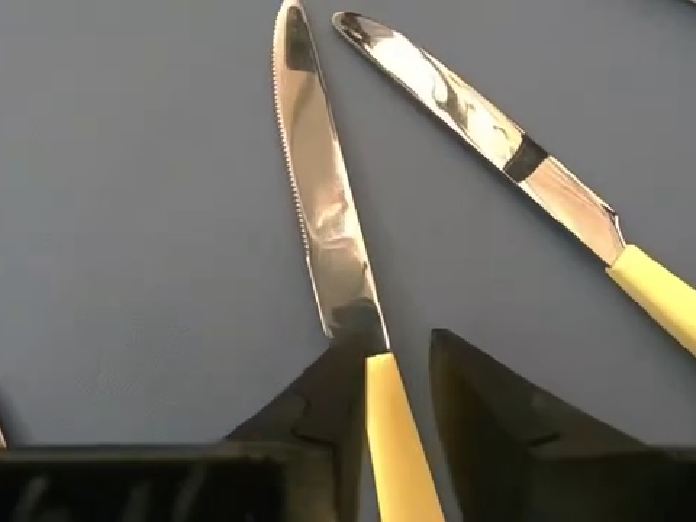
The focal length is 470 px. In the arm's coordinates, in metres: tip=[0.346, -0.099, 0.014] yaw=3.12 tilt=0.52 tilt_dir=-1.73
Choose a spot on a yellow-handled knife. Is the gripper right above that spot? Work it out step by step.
Yellow-handled knife: pixel (322, 248)
Going straight down, the gripper lands at: (391, 347)
Gap right in the picture ≈ -0.019 m
Gap up in the picture ≈ 0.026 m
Picture right, in the arm's axes = (cos(yaw), sin(yaw)) = (cos(3.12), sin(3.12)) = (-1.000, 0.022)
Picture up, in the arm's axes = (-sin(yaw), cos(yaw)) = (-0.022, -1.000)
Move = gap right * picture right + gap up * picture up = -0.019 * (-1.000, 0.022) + 0.026 * (-0.022, -1.000) = (0.018, -0.026) m
Goal = tip + move = (0.346, -0.099) + (0.018, -0.026) = (0.364, -0.125) m
Length of the move = sqrt(0.018^2 + (-0.026)^2) = 0.032 m
Lined up (within 0.02 m)? 0.032 >= 0.02, so no
